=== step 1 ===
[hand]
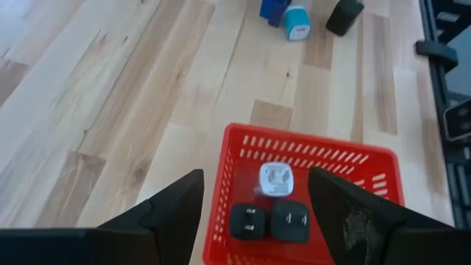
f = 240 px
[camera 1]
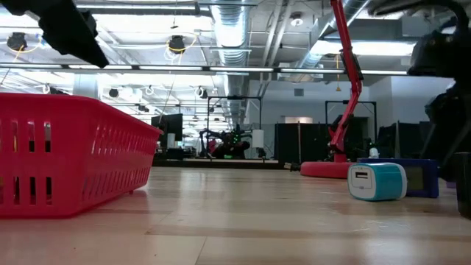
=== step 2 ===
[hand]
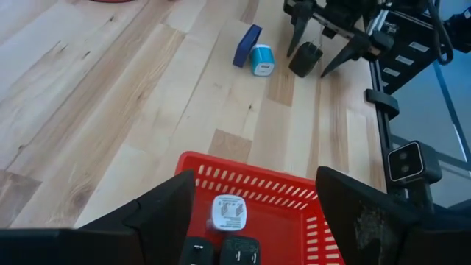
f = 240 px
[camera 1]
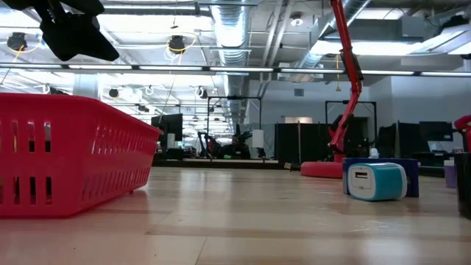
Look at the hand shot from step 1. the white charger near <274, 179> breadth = 0.030m
